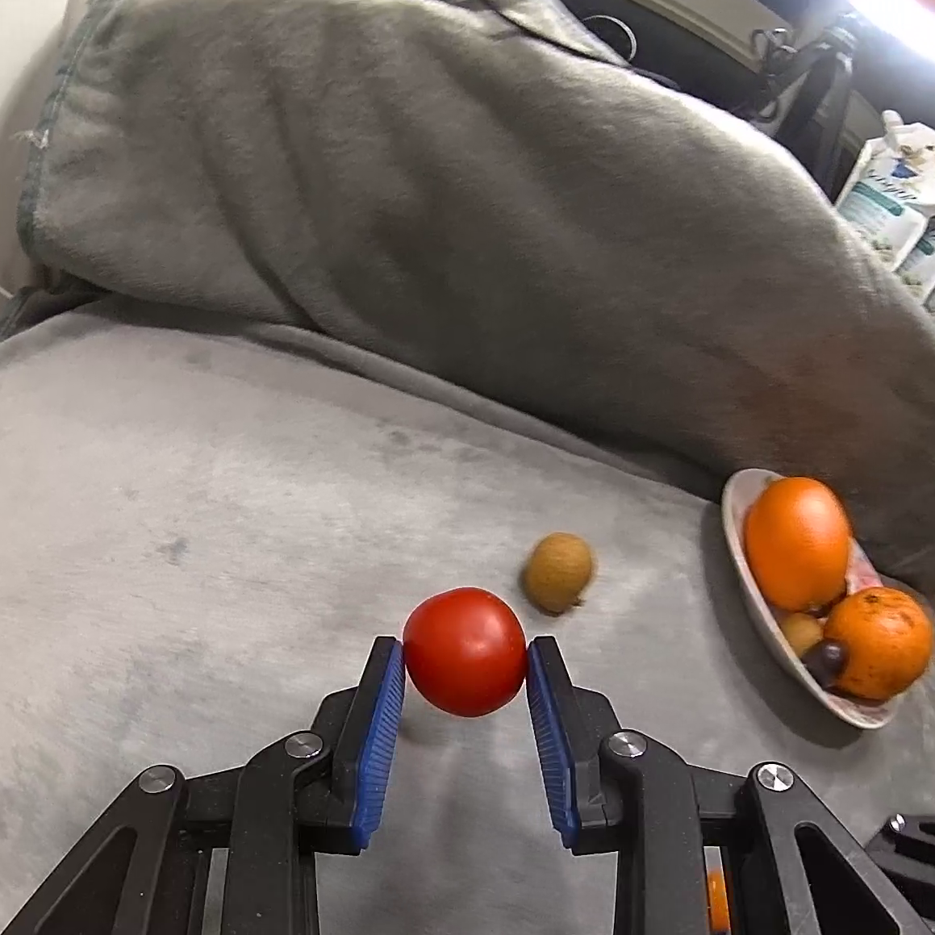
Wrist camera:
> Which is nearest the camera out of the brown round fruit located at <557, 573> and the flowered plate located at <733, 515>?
the brown round fruit
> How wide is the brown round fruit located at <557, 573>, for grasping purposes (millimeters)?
26 mm
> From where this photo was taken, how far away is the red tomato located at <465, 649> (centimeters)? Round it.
11 cm
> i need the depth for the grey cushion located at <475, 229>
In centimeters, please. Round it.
19 cm
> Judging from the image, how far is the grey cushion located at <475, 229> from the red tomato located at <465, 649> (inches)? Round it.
7 in
